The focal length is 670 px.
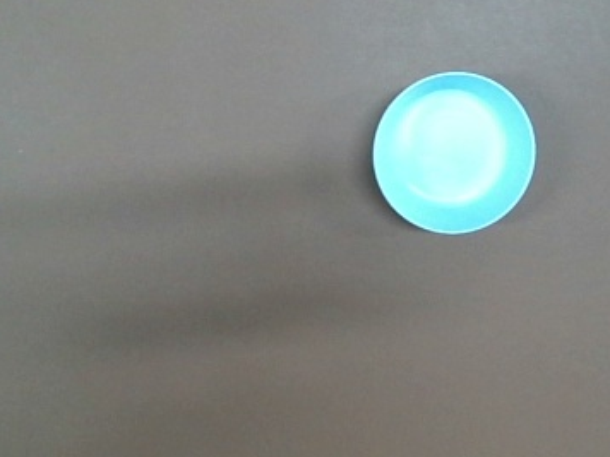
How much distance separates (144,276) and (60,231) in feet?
0.256

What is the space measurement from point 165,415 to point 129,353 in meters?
0.065

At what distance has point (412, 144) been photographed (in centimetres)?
52.1

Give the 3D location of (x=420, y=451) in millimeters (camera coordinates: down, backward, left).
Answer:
(201, -583, -104)

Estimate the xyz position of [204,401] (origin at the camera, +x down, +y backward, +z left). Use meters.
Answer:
(0.154, -0.596, 0.088)

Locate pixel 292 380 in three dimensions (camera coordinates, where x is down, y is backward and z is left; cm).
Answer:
(13.4, -58.2, 1.0)

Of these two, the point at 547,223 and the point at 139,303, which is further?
the point at 139,303

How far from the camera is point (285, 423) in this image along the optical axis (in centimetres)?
59.2

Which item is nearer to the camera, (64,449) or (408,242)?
(408,242)

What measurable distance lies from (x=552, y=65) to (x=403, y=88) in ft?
0.384

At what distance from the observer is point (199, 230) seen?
1.846 ft

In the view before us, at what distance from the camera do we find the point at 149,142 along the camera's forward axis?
55.2 centimetres

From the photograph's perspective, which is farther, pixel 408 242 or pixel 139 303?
pixel 139 303

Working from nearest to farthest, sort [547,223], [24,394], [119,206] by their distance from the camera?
[547,223] → [119,206] → [24,394]

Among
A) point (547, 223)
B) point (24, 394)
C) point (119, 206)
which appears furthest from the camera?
point (24, 394)

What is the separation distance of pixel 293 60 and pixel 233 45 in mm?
48

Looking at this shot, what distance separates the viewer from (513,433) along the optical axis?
1.867ft

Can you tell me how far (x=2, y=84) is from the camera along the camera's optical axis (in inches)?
21.87

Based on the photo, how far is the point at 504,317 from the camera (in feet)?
1.798

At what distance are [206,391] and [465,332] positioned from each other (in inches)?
9.18

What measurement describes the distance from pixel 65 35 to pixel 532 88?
1.201 feet

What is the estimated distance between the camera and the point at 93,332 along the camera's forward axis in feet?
1.949

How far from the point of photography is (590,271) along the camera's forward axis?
1.743ft
